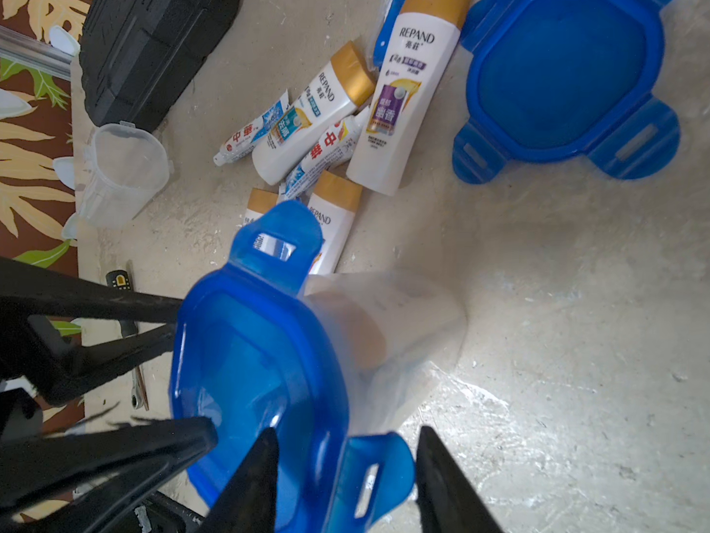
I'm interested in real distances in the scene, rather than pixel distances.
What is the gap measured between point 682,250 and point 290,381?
18.4 centimetres

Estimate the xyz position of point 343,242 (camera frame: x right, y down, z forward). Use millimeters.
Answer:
(-9, -17, 248)

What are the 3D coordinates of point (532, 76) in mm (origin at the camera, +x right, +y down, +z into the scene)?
(96, -96, 180)

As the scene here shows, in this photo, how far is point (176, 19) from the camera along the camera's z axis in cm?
30.5

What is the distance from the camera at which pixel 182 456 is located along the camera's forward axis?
104 millimetres

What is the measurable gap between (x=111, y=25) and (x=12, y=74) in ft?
1.603

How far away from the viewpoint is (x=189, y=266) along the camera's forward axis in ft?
1.283

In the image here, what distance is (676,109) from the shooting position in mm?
156

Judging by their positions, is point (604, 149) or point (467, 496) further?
point (604, 149)

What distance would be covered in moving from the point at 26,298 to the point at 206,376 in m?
0.067

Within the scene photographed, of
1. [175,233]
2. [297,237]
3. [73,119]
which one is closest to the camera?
[297,237]

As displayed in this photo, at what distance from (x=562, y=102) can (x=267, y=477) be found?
0.204 m

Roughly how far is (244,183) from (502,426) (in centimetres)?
29.1

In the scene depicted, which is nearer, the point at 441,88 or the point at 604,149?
the point at 604,149

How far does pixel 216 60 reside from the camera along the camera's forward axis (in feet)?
1.160

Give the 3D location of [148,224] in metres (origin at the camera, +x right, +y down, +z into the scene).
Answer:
(-0.289, -0.055, 0.449)

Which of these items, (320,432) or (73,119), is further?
(73,119)

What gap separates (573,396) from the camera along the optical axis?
182 millimetres

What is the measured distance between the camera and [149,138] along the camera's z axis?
0.389 m

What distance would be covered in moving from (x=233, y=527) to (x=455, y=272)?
0.181 metres

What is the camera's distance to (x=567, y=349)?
0.182 m

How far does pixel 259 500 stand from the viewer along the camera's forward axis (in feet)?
0.241

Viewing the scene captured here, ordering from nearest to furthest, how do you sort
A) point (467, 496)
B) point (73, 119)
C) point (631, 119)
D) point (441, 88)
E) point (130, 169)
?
point (467, 496) → point (631, 119) → point (441, 88) → point (130, 169) → point (73, 119)
